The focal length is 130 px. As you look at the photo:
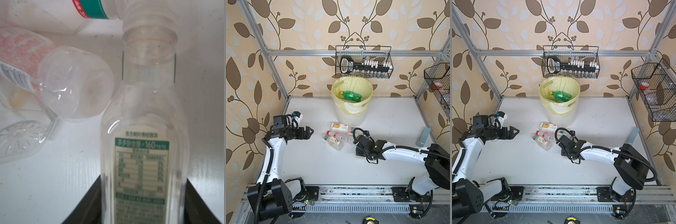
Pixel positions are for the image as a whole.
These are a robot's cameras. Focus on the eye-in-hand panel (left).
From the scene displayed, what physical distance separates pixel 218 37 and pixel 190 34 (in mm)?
25

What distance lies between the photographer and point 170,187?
6.1 cm

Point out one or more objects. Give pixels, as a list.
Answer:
- clear tea bottle (143,120)

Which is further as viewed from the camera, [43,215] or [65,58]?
[43,215]

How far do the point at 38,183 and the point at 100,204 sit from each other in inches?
5.88

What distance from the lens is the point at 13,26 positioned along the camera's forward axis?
0.149 meters

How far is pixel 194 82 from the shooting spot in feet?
0.351

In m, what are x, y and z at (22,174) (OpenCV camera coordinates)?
(-0.119, 0.081, 0.211)

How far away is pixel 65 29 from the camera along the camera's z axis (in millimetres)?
146

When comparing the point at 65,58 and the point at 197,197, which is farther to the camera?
the point at 65,58

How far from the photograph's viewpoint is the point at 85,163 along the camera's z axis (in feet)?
0.544

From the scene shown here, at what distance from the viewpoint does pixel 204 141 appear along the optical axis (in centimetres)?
10.6

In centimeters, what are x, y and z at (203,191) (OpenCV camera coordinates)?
(9.0, 7.5, 10.9)

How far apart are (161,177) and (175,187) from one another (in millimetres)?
19

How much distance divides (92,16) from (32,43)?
0.181 ft

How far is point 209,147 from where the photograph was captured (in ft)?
0.342

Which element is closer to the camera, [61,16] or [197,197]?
[197,197]

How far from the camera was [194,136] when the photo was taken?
0.361 feet
